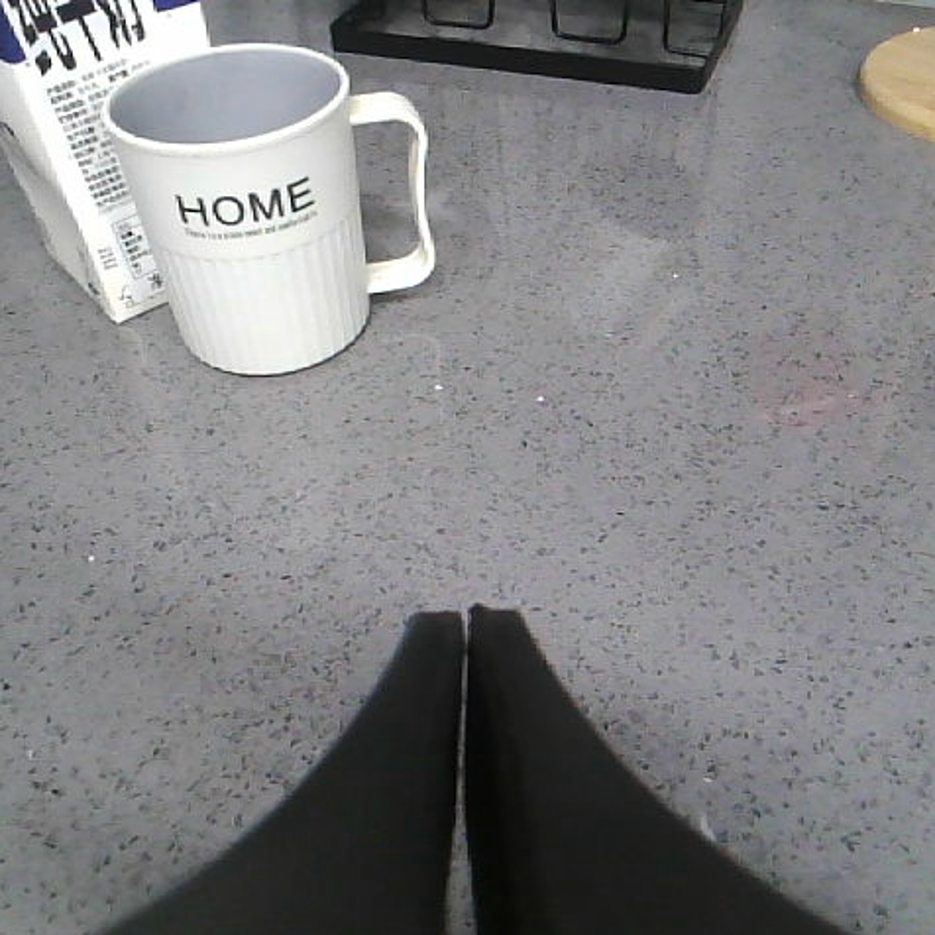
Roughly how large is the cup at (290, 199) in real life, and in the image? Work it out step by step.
Real span ≈ 12.3 cm
Edge pixels: (235, 46), (344, 347)
Span in pixels = sqrt((344 - 235)^2 + (347 - 46)^2) = 320 px
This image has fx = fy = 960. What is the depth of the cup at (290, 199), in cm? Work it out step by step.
Depth = focal length * real span / span in pixels = 960 * 12.3 / 320 = 36.9 cm
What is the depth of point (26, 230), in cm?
44.8
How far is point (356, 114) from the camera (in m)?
0.349
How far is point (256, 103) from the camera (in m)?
0.386
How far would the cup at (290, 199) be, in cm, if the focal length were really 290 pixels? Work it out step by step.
Depth = focal length * real span / span in pixels = 290 * 12.3 / 320 = 11.1 cm
